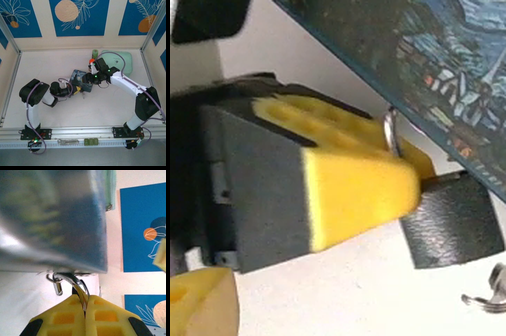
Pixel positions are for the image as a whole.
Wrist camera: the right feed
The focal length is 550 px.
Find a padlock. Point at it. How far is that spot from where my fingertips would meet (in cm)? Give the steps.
Where the fingertips would meet: at (381, 296), depth ≈ 9.4 cm
Padlock: at (449, 221), depth ≈ 17.6 cm
Ahead = object depth - fingertip depth = 17.6 - 9.4 = 8.2 cm
Right of the fingertips ≈ 2.3 cm
Down from the fingertips ≈ 0.5 cm
Straight-line distance = sqrt(ahead^2 + right^2 + down^2) = sqrt(8.2^2 + 2.3^2 + 0.5^2) = 8.5 cm
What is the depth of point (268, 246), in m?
0.18
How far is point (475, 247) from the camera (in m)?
0.18
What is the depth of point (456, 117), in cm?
16.1
